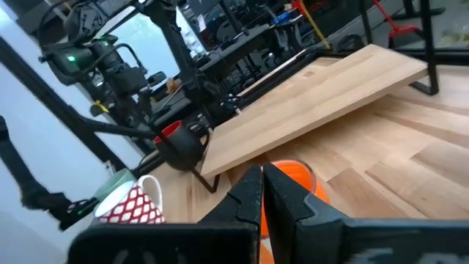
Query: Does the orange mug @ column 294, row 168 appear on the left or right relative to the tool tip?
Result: From what I can see, right.
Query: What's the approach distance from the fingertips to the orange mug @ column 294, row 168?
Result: 10.5cm from the fingertips.
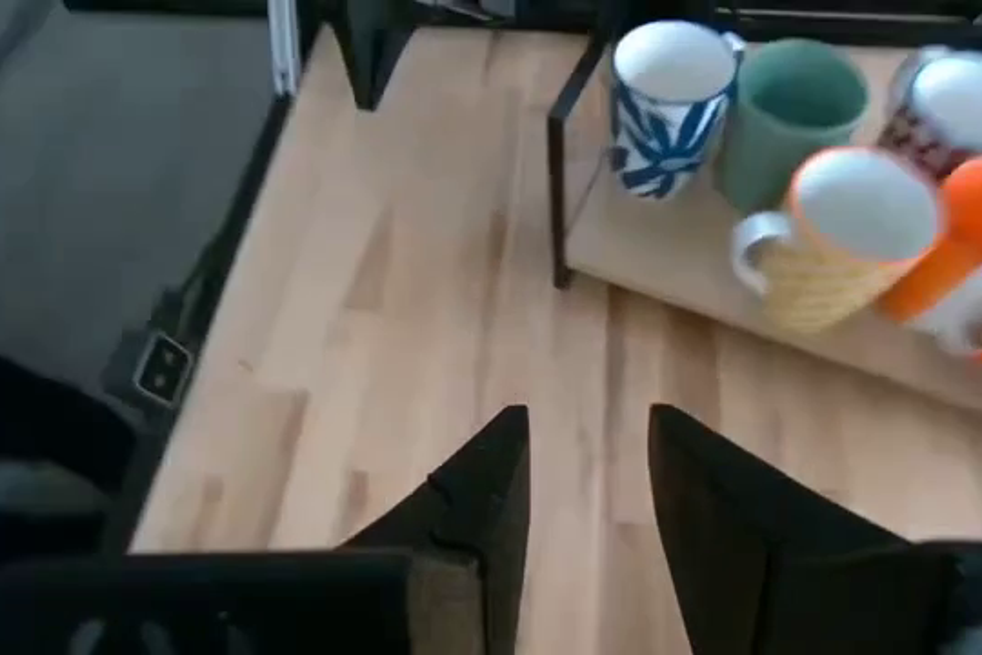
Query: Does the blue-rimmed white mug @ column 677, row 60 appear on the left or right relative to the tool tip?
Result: From what I can see, right.
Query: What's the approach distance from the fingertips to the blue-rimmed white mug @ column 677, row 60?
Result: 34.4cm from the fingertips.
